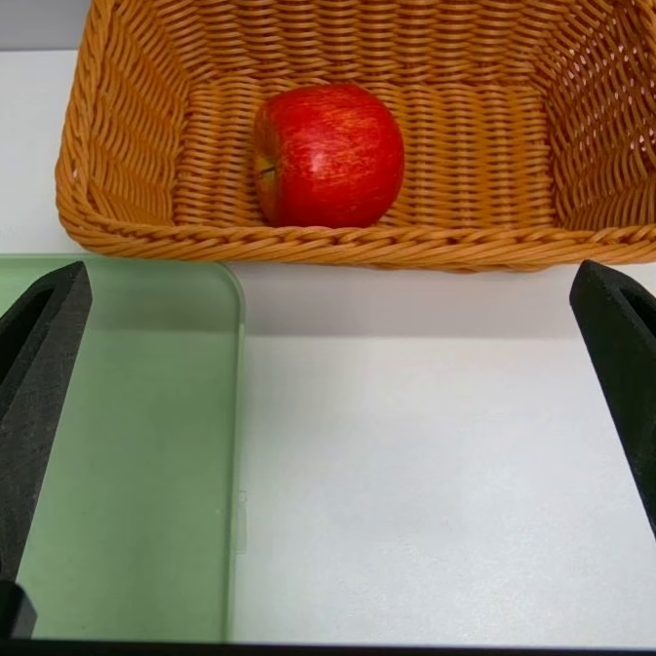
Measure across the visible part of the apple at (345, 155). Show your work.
Actual size ~ 7.6 cm
Edges: (253, 155), (404, 155)
Size in pixels = 404 - 253 = 151 px
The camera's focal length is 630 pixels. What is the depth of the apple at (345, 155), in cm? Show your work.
Depth = focal length * actual size / size in pixels = 630 * 7.6 / 151 = 31.7 cm
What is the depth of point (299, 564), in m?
0.312
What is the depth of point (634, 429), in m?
0.096
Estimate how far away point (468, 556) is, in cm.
31.0
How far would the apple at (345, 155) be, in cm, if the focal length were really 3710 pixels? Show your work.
Depth = focal length * actual size / size in pixels = 3710 * 7.6 / 151 = 186.7 cm
